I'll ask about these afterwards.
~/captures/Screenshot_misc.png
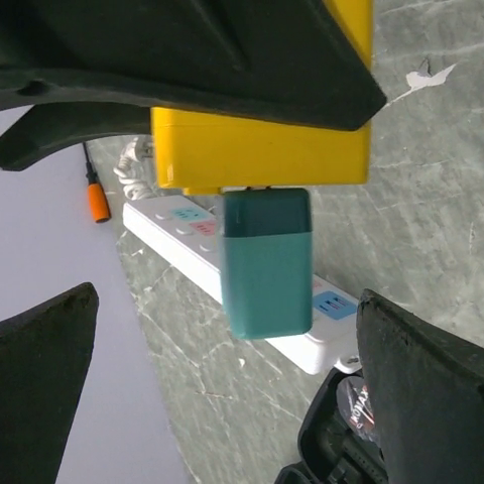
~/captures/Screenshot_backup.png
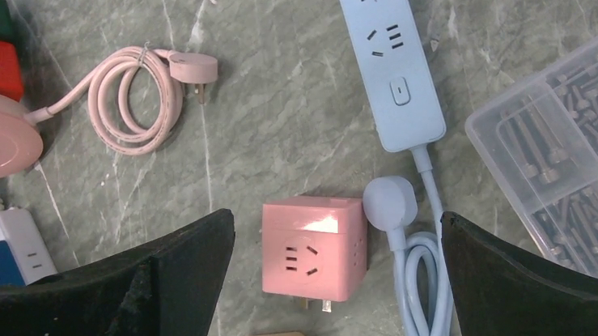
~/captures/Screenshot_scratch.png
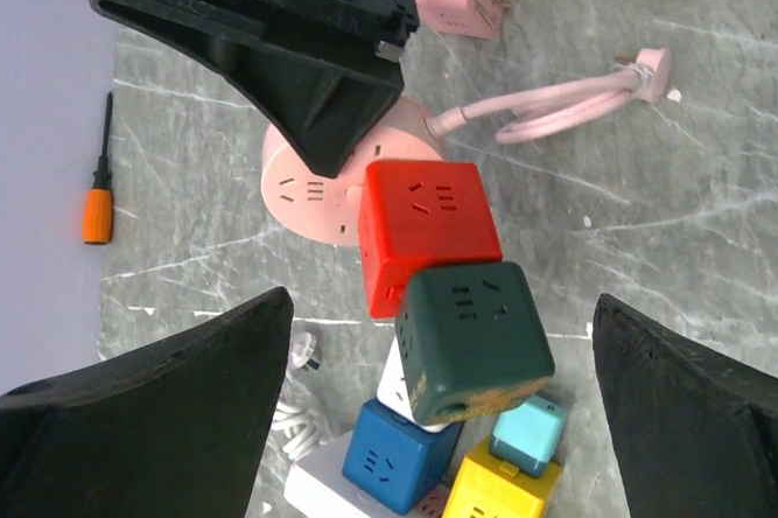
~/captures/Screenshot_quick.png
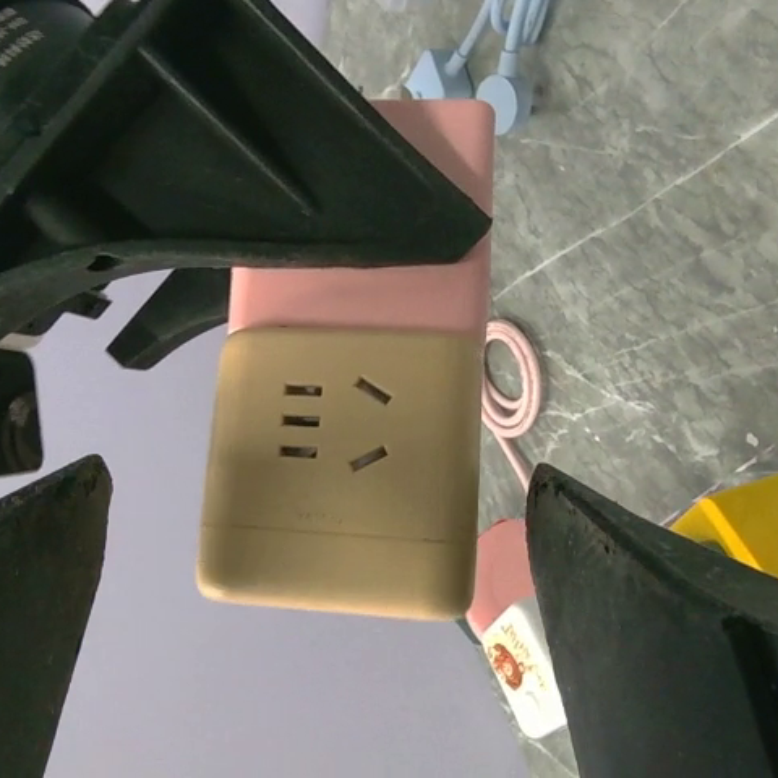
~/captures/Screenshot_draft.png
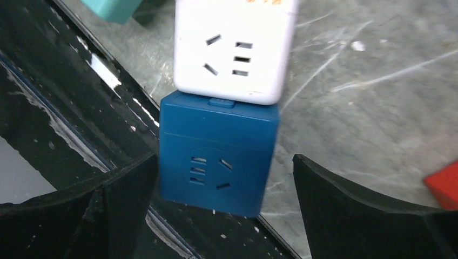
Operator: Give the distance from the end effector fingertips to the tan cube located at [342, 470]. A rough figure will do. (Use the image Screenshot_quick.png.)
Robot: 11 millimeters.
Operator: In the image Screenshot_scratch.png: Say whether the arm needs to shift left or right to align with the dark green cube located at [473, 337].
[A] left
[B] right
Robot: B
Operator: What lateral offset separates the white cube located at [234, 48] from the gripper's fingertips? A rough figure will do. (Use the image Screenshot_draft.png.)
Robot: Right: 6 millimeters.
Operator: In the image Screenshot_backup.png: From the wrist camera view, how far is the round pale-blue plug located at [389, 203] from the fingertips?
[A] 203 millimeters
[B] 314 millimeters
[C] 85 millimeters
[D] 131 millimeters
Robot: C
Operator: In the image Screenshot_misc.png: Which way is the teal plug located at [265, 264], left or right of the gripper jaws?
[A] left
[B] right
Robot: B
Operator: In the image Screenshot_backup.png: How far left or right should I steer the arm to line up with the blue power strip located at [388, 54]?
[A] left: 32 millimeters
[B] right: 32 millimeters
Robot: B
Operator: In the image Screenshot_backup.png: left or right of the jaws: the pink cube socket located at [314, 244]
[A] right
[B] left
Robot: B
